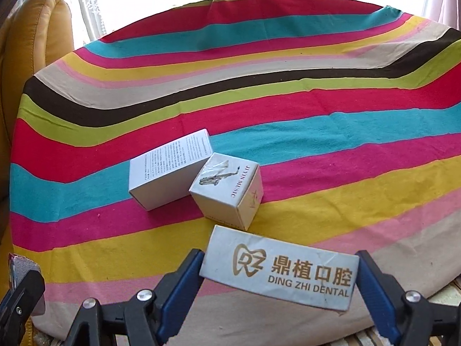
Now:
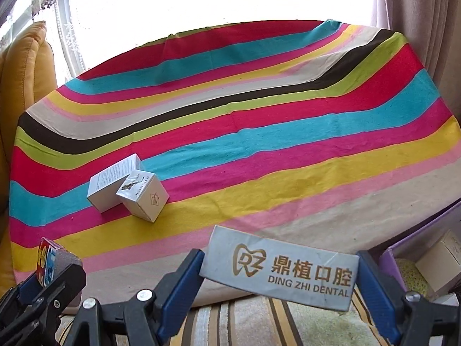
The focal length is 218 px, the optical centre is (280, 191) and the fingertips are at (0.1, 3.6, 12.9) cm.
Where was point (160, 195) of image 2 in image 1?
[258, 192]
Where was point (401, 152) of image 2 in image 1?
out of view
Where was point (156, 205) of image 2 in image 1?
[253, 207]
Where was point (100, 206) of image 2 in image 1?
[147, 201]
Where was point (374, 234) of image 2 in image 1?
out of view
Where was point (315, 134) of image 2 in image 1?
[411, 130]
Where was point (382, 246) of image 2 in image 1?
out of view
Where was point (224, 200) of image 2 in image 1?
[344, 203]
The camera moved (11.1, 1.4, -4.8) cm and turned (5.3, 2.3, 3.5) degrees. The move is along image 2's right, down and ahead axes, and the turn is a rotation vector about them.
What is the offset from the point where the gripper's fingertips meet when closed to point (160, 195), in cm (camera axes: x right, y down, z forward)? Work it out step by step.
In image 1: (258, 192)
Lens distortion: too large to triangulate
Depth: about 22.0 cm
Right of the camera: about -13.5 cm
Down from the camera: about 0.4 cm
From the fingertips = (right, down, depth) - fingertips = (-13.5, 0.4, 22.0) - (0.1, 3.6, 12.9) = (-13.6, -3.2, 9.1) cm
Between the fingers? no
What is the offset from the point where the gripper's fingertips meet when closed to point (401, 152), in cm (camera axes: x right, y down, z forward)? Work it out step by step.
In image 1: out of view, so can't triangulate
Depth: about 28.8 cm
Right of the camera: about 18.3 cm
Down from the camera: about -5.9 cm
From the fingertips = (right, down, depth) - fingertips = (18.3, -5.9, 28.8) - (0.1, 3.6, 12.9) = (18.2, -9.5, 15.9) cm
Between the fingers? no
